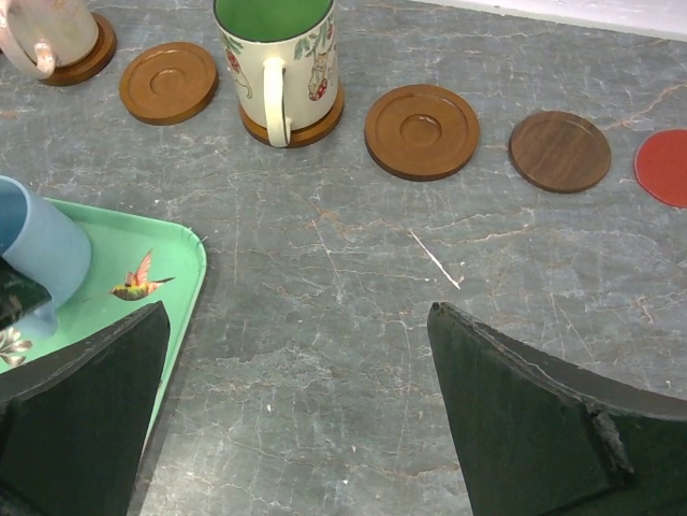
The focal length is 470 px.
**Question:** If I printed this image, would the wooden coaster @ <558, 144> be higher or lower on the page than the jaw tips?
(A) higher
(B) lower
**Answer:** (A) higher

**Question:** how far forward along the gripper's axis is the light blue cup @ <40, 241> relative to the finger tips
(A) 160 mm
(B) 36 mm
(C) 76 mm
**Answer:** (A) 160 mm

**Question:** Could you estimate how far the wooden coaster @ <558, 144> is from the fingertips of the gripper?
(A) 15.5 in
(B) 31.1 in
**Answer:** (A) 15.5 in

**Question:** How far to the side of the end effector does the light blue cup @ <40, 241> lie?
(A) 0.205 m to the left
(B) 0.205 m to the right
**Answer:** (A) 0.205 m to the left

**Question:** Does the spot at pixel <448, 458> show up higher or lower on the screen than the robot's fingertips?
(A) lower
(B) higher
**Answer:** (A) lower

